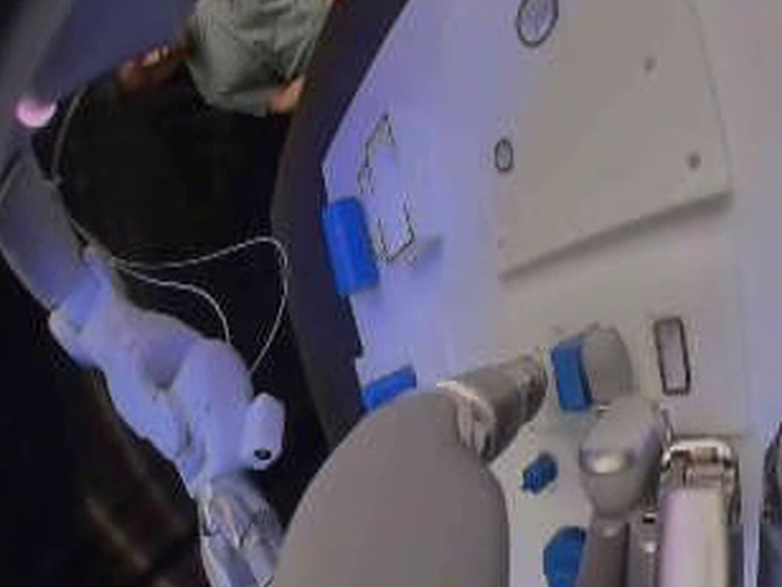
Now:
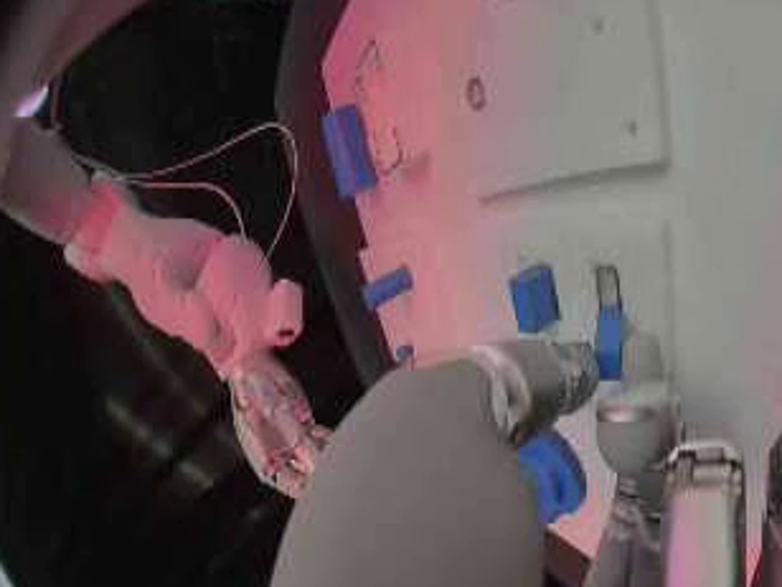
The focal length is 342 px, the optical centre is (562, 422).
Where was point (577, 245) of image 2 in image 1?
[624, 305]
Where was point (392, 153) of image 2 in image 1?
[401, 233]
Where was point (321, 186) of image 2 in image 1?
[315, 294]
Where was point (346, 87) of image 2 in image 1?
[349, 180]
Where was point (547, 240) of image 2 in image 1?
[586, 306]
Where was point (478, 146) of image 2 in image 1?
[504, 212]
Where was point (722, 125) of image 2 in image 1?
[780, 150]
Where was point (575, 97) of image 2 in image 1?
[622, 140]
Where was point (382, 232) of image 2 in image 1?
[382, 335]
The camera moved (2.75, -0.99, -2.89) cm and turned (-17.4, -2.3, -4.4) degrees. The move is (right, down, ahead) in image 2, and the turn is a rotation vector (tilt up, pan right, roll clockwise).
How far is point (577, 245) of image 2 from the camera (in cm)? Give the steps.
In image 1: (624, 305)
Lens distortion: too large to triangulate
Depth ~ 13.8 cm
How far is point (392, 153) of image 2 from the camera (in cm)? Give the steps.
In image 1: (401, 233)
Lens distortion: too large to triangulate
Depth ~ 17.2 cm
